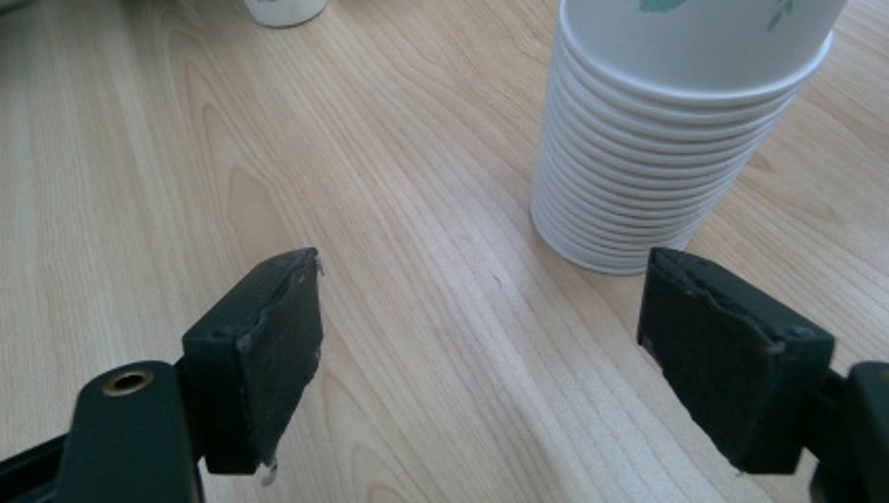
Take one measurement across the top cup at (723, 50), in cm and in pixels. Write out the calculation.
Real size ~ 5.8 cm
Endpoints: (581, 50), (822, 50)
Size in the image = 822 - 581 = 241 px
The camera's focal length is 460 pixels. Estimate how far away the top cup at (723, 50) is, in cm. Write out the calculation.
Depth = focal length * real size / size in the image = 460 * 5.8 / 241 = 11.1 cm
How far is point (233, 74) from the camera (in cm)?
28.2
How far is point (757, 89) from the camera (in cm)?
11.3
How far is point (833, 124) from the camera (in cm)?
22.5
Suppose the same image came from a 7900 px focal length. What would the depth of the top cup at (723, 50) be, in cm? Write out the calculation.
Depth = focal length * real size / size in the image = 7900 * 5.8 / 241 = 190.1 cm
